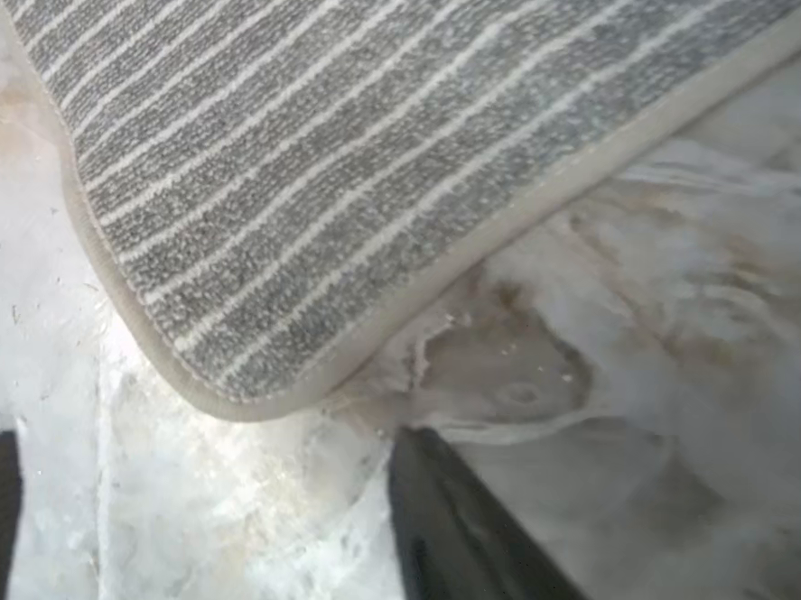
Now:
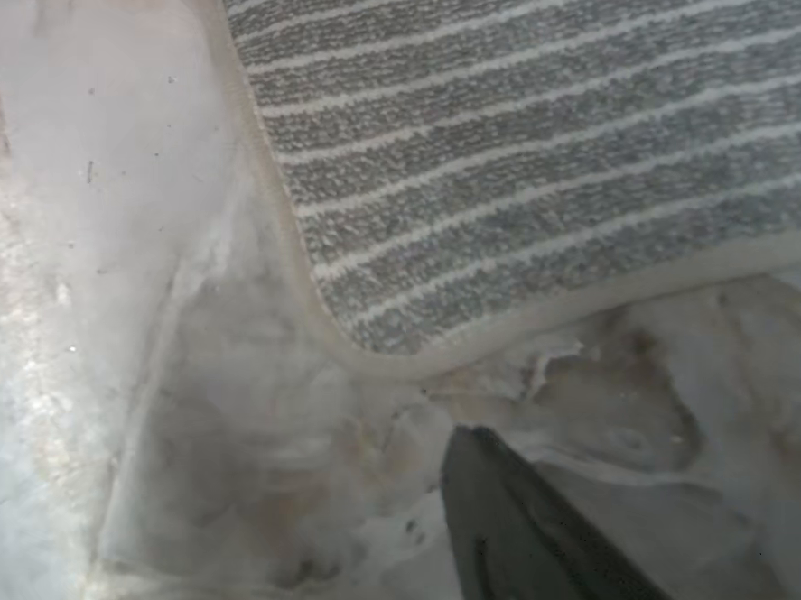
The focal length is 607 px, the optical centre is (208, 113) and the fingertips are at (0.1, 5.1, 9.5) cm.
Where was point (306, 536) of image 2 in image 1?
[260, 578]
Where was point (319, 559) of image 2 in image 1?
[276, 597]
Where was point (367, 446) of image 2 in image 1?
[289, 478]
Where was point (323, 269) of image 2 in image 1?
[181, 343]
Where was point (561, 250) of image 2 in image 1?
[390, 240]
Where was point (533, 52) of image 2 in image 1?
[326, 60]
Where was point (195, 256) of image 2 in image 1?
[109, 357]
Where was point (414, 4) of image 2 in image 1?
[211, 64]
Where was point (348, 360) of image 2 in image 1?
[235, 412]
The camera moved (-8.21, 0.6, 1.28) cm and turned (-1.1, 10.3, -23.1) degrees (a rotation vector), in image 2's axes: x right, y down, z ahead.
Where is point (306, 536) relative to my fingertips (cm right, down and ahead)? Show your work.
In image 1: (260, 578)
Lens distortion: small
With the camera's turn undone = (260, 578) rotated by (1.1, -10.3, 23.1) degrees = (-34, 534)
Shift in x = -34 − 306 = -340 px
Pixels from centre = -34 − 208 = -242 px
Depth = (focal length × move right − pixels from centre × move ahead) / shift = (607 × (-8.21) − (-242) × 1.28) / (-340) = (-4983.47 − (-309.76)) / (-340) = -4673.71 / (-340) = 13.7 cm
Right of the camera ≈ 2.2 cm
Down from the camera ≈ 8.9 cm
From the fingertips = (right, down, depth) − fingertips = (2.2, 8.9, 13.7) − (0.1, 5.1, 9.5) = (2.1, 3.8, 4.2) cm
Between the fingers? no
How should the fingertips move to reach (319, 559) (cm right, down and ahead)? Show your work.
In image 1: (276, 597)
Lens distortion: small
With the camera's turn undone = (276, 597) rotated by (1.1, -10.3, 23.1) degrees = (-26, 556)
Shift in x = -26 − 319 = -345 px
Pixels from centre = -26 − 208 = -234 px
Depth = (focal length × move right − pixels from centre × move ahead) / shift = (607 × (-8.21) − (-234) × 1.28) / (-345) = (-4983.47 − (-299.52)) / (-345) = -4683.95 / (-345) = 13.6 cm
Right of the camera ≈ 2.5 cm
Down from the camera ≈ 9.4 cm
From the fingertips = (right, down, depth) − fingertips = (2.5, 9.4, 13.6) − (0.1, 5.1, 9.5) = (2.4, 4.3, 4.1) cm
Between the fingers? no
